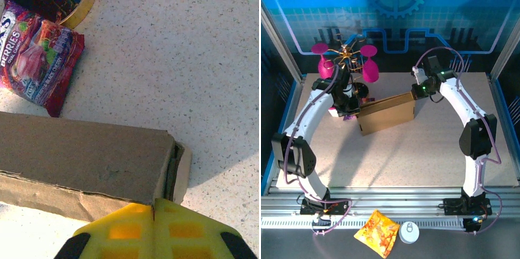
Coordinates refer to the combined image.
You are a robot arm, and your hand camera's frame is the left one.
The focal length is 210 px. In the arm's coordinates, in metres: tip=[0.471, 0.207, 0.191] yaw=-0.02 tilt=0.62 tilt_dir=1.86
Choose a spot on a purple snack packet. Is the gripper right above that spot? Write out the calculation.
Purple snack packet: at (32, 54)
Spot straight below the gripper: (183, 176)
Gap right in the image ≈ -0.195 m
Gap up in the image ≈ 0.163 m
Image right, in the arm's axes = (cos(yaw), sin(yaw)) = (cos(-0.02), sin(-0.02)) = (1.000, -0.020)
Image up, in the arm's axes = (-sin(yaw), cos(yaw)) = (0.020, 1.000)
Move = gap right × image right + gap up × image up = -0.195 × (1.000, -0.020) + 0.163 × (0.020, 1.000) = (-0.192, 0.167) m
Goal = tip + move = (0.471, 0.207) + (-0.192, 0.167) = (0.279, 0.374) m
Length of the move = √((-0.192)² + 0.167²) = 0.254 m
Lined up (within 0.02 m)? 0.254 ≥ 0.02, so no
